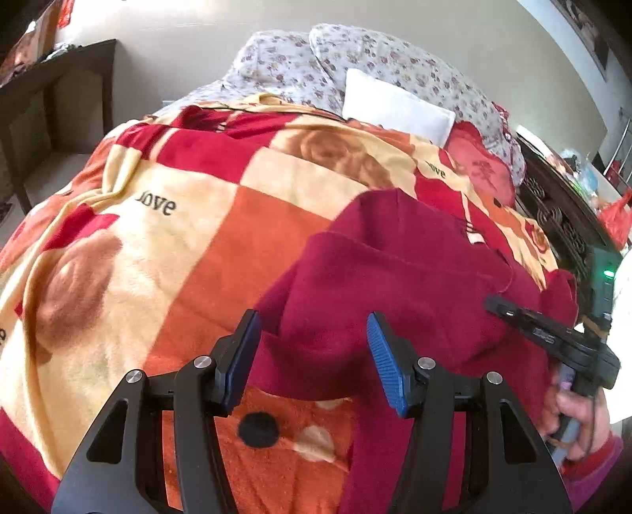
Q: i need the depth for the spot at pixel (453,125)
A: The camera is 28.0in from the spot at pixel (453,125).
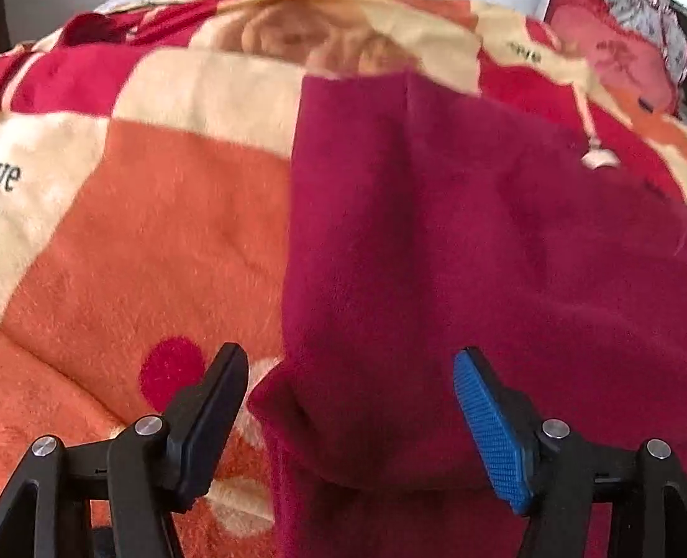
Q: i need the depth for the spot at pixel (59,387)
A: The camera is 4.7in from the spot at pixel (59,387).
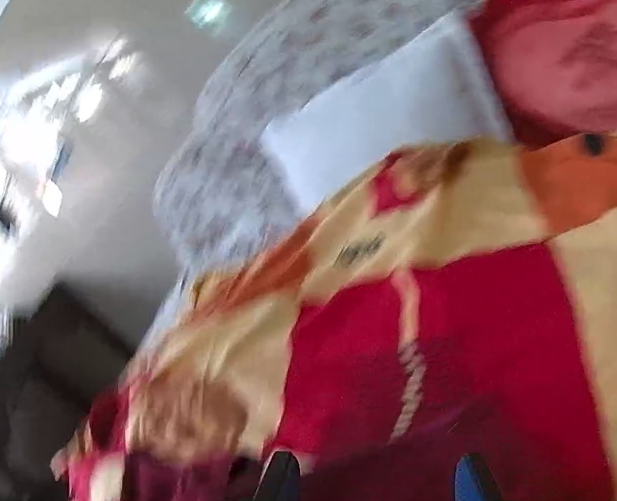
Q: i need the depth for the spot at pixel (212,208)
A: The camera is 38.0in from the spot at pixel (212,208).
